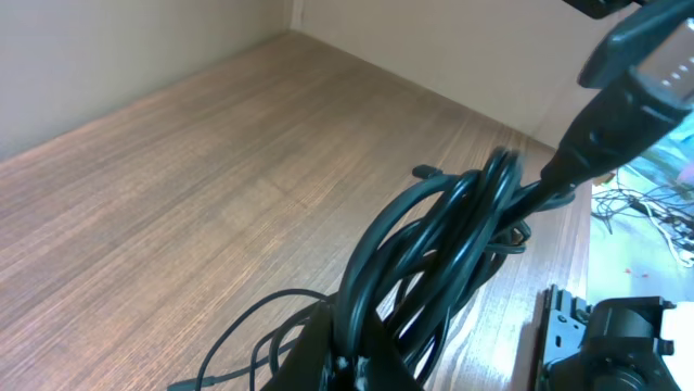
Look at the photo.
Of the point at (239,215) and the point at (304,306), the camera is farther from the point at (239,215).
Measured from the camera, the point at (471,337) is 44.0 centimeters away.
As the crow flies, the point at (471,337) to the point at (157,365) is 35.9 centimeters.
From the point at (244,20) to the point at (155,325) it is 66.0 centimeters.
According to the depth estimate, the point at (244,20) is 77.3 centimeters from the camera.
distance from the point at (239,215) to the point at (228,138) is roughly 17.1 centimeters
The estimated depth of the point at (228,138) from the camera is 60.0 centimeters.
